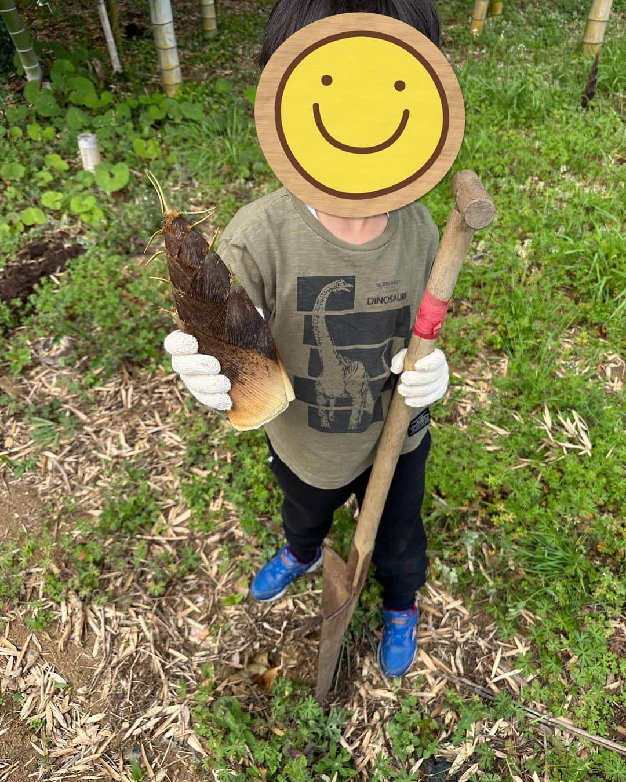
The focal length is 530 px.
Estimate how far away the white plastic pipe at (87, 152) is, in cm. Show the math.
Edges: (85, 132), (93, 172)
True size ≈ 30.8 cm
Size in pixels = √((93 − 85)² + (172 − 132)²) = 41 px
Depth = focal length × true size ÷ size in pixels = 530 × 30.8 ÷ 41 = 398.1 cm
